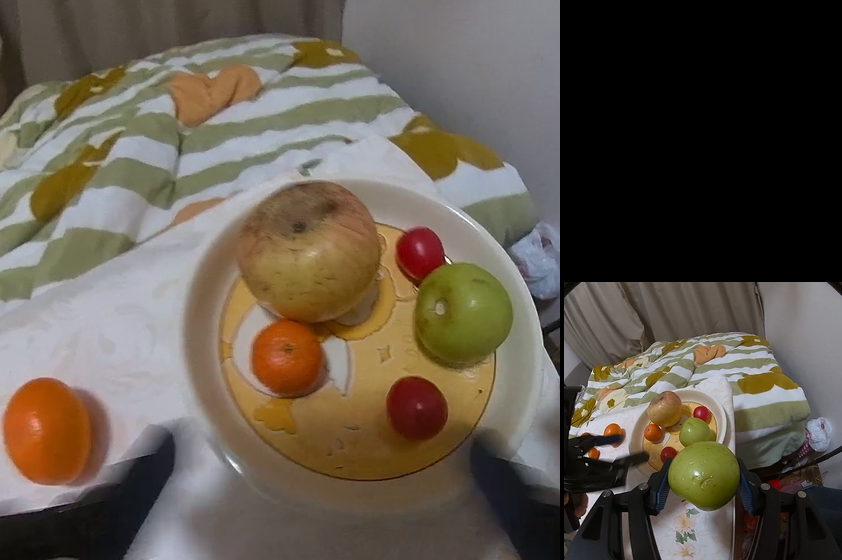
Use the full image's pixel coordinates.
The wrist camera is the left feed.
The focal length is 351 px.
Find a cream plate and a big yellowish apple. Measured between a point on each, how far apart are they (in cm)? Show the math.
Cream plate: at (520, 298), depth ~ 18.7 cm
Big yellowish apple: at (306, 251), depth ~ 14.6 cm
Gap in the image plane ~ 12.6 cm
Depth gap = 18.7 - 14.6 = 4.1 cm
Distance = sqrt(gap in the image plane**2 + depth gap**2) = sqrt(12.6**2 + 4.1**2) = 13.3 cm
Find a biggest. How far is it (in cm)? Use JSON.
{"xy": [45, 429], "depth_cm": 12.4}
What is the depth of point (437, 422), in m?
0.152
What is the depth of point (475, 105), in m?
0.627
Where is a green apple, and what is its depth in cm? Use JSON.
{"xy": [462, 310], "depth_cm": 16.0}
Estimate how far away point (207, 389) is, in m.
0.159
